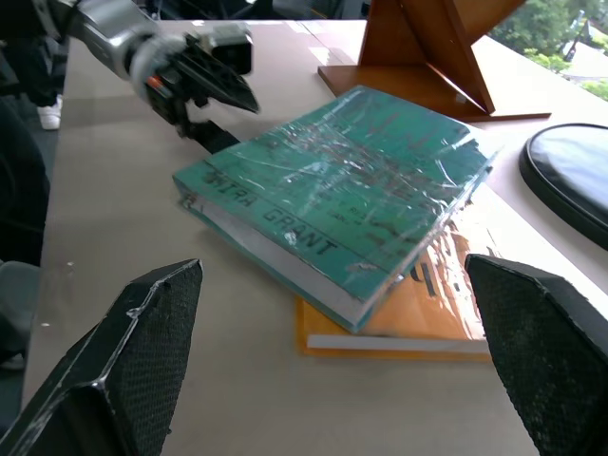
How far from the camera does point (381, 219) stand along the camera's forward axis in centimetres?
23.5

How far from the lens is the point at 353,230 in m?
0.226

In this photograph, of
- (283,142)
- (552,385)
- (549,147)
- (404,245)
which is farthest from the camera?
(549,147)

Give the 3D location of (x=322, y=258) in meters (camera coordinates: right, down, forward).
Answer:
(0.013, 0.017, 0.207)

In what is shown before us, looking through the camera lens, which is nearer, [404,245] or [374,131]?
[404,245]

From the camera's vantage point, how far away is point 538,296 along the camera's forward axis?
0.236ft

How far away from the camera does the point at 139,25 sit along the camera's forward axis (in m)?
0.325

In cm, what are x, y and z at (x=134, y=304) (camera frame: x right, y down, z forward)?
(-3.1, 1.4, 7.0)

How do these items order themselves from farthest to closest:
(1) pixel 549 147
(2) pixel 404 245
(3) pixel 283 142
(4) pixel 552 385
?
(1) pixel 549 147 > (3) pixel 283 142 > (2) pixel 404 245 > (4) pixel 552 385

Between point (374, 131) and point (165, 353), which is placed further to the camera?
point (374, 131)

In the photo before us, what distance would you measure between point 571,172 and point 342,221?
0.918ft

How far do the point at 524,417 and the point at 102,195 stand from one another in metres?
0.320

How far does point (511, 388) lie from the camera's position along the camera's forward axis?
8.1 cm

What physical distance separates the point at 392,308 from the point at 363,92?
0.797ft

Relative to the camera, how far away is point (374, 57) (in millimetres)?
537

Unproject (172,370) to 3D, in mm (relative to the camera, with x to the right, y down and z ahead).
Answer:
(-27, 31, 80)

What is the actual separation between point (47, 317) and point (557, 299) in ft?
0.849

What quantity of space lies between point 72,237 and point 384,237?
0.730 ft

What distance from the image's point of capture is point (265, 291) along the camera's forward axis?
25.2 centimetres

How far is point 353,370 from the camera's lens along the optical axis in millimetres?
214

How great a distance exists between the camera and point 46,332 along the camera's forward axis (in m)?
0.220

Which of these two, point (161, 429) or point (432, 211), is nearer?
point (161, 429)

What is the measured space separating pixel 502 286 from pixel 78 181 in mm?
339
